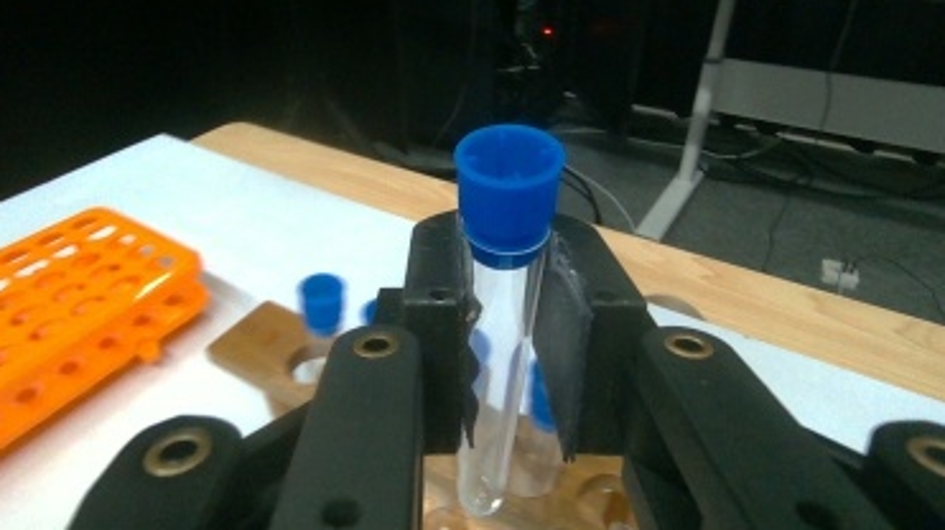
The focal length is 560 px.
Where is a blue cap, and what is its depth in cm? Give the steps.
Location: (508, 156)
Edge pixels: (509, 126), (509, 266)
Size in pixels = 266 - 126 = 140 px
True size ≈ 1.9 cm
Depth = focal length * true size / size in pixels = 560 * 1.9 / 140 = 7.6 cm
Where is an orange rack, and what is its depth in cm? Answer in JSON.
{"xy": [31, 322], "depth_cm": 29.9}
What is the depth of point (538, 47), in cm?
202.2
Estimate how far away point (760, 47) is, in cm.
160.3
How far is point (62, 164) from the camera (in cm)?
123.1
